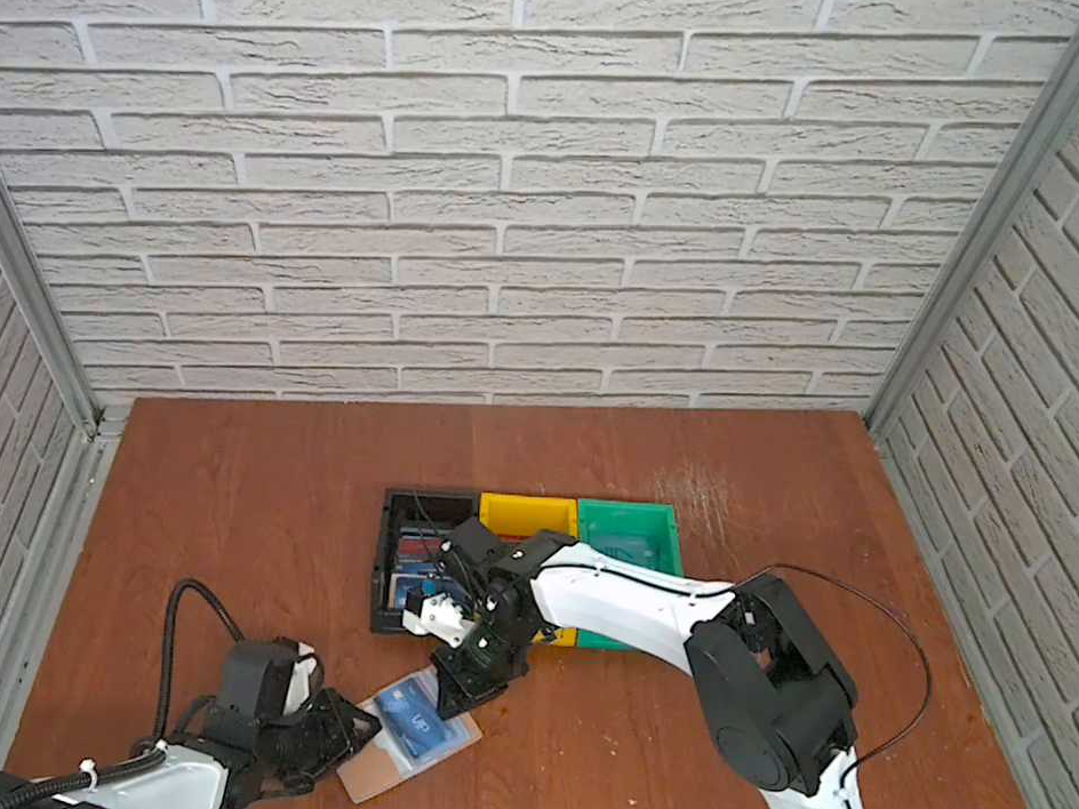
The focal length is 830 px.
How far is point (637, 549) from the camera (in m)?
1.071
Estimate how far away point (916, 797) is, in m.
0.894
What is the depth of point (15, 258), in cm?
103.7
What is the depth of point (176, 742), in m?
0.647
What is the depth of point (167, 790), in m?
0.574
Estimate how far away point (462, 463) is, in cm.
119.7
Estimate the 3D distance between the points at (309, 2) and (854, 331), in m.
0.840
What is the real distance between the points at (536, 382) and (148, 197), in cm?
58.6
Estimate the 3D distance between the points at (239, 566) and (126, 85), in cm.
57.2
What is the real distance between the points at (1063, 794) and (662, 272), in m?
0.764
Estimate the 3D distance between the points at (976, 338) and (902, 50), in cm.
38.6
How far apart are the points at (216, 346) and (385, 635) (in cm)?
50.3
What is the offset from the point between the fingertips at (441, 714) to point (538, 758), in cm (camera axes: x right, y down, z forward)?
10.7, 4.3, -1.7
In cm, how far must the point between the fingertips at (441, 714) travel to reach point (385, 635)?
12.2
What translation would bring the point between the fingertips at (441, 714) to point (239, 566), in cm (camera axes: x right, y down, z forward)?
-26.4, -15.5, 14.6
